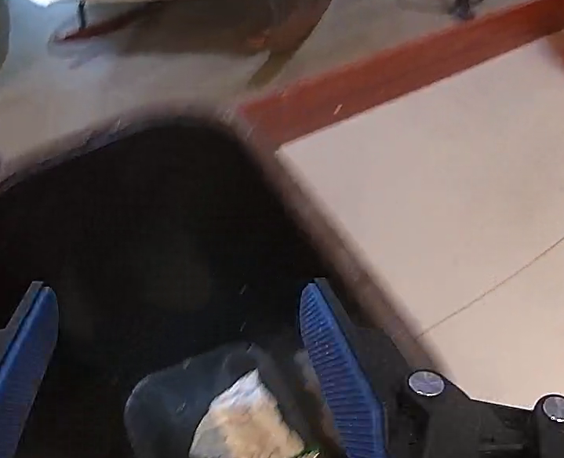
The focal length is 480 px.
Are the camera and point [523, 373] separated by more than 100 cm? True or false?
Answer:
False
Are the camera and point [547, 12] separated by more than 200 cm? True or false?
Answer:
False
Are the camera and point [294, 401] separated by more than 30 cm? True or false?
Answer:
True
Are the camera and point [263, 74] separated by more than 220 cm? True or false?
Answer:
False
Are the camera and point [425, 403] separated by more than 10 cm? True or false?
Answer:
False
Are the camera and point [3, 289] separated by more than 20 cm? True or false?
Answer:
True
